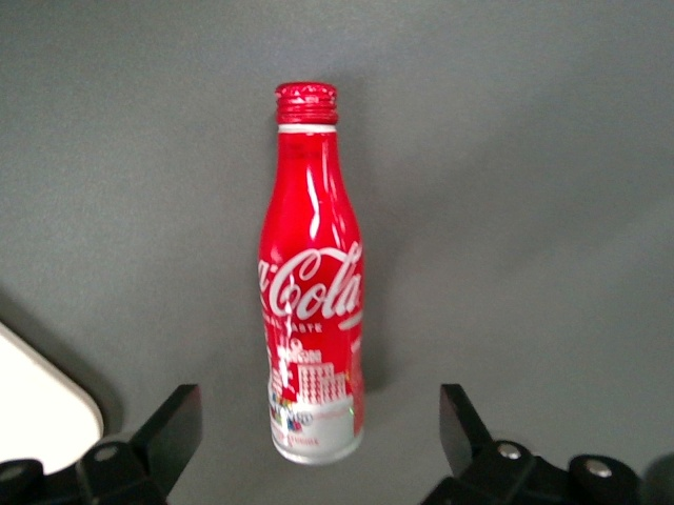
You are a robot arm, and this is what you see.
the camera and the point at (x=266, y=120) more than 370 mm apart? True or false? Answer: false
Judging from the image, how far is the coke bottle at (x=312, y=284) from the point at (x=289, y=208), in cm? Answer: approximately 3.4 cm
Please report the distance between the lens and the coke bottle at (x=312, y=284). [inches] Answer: approximately 7.0 in
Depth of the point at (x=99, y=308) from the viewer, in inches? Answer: approximately 8.7 in
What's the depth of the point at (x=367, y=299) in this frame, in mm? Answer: approximately 237 mm
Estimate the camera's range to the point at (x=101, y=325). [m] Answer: approximately 0.223 m
